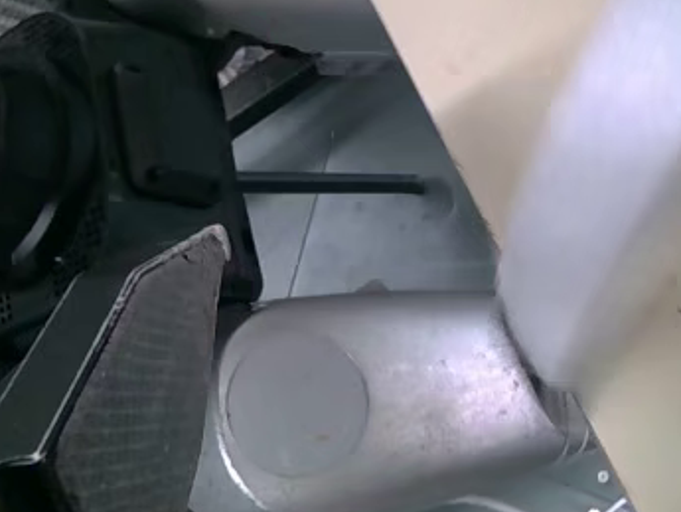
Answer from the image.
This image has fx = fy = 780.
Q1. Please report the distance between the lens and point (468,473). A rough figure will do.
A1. About 30 centimeters.

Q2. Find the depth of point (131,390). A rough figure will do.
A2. 8 centimeters.

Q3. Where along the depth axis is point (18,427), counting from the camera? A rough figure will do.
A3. I'd say 7 centimeters.

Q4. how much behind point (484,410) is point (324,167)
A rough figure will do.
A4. By about 64 centimeters.

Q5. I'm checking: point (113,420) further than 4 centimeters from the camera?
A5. Yes

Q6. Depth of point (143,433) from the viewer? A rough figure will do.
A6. Estimated at 8 centimeters.

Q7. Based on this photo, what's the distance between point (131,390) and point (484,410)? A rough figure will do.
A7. ~25 centimeters

